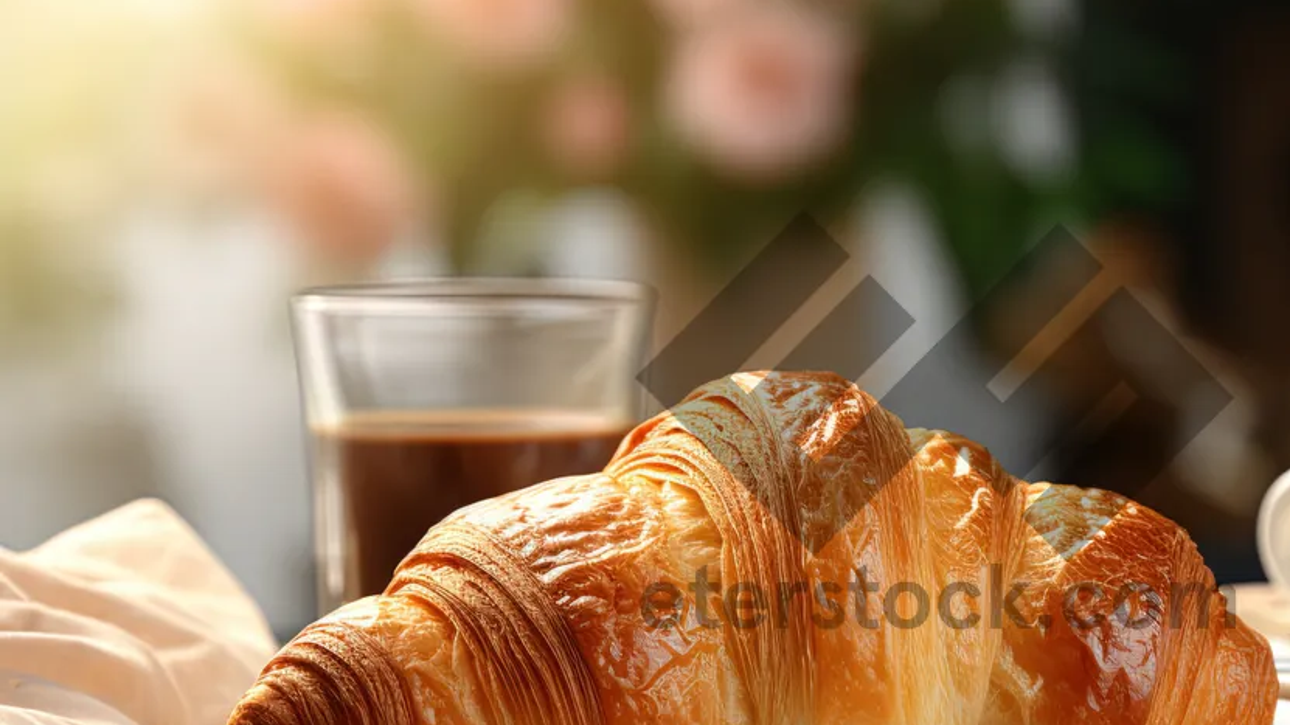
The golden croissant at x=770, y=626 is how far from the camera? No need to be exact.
59 centimetres.

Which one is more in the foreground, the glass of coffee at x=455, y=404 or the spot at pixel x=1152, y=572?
The spot at pixel x=1152, y=572.

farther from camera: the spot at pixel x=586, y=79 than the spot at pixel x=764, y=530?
Yes.

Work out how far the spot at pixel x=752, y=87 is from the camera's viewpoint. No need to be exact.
92 centimetres.

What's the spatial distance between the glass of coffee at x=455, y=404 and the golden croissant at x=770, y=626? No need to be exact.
16 centimetres.

